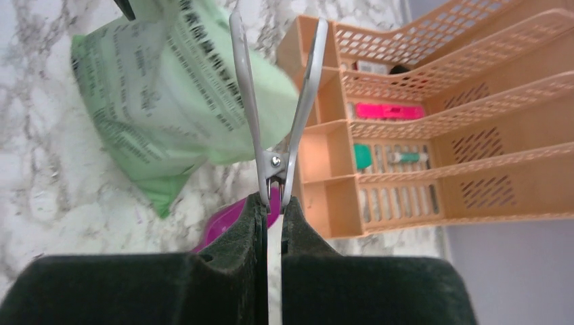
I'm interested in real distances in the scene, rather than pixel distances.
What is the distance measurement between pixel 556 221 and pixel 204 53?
0.517 meters

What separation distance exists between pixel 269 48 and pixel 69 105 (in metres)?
0.307

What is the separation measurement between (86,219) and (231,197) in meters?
0.179

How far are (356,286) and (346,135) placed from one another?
40.0 cm

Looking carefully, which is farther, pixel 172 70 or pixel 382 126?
pixel 382 126

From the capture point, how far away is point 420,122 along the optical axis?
18.17 inches

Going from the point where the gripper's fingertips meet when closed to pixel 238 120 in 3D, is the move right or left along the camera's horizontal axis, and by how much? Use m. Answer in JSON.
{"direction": "left", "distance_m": 0.041}

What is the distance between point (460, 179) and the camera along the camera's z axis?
1.759 ft

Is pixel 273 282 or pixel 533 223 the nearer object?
pixel 273 282

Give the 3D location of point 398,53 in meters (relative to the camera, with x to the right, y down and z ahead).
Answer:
(0.210, -0.213, 0.561)

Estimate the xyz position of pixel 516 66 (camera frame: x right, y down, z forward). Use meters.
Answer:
(0.350, -0.150, 0.447)

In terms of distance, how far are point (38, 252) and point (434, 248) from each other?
1.987 ft

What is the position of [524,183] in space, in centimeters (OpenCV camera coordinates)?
(35.6, 2.8, 43.9)

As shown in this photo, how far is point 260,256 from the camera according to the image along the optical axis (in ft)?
0.244

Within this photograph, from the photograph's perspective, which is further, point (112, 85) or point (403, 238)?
point (403, 238)

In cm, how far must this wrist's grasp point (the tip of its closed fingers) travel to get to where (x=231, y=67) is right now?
14.8

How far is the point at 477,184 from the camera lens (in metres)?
0.507

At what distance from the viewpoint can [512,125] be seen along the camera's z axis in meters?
0.452

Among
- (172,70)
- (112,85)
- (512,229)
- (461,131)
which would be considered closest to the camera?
(172,70)

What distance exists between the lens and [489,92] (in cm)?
48.5

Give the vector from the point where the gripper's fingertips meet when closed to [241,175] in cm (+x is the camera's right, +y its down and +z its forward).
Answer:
(-6.5, -0.3, 28.8)

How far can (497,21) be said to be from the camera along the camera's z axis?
0.469 m

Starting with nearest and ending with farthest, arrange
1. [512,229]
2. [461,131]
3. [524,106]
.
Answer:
1. [524,106]
2. [512,229]
3. [461,131]

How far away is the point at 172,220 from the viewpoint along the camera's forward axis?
38.8cm

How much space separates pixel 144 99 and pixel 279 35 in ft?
1.037

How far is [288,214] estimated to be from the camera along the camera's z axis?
0.112m

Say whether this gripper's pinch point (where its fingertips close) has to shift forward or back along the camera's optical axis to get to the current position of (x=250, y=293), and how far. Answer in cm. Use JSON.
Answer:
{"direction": "back", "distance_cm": 9.4}
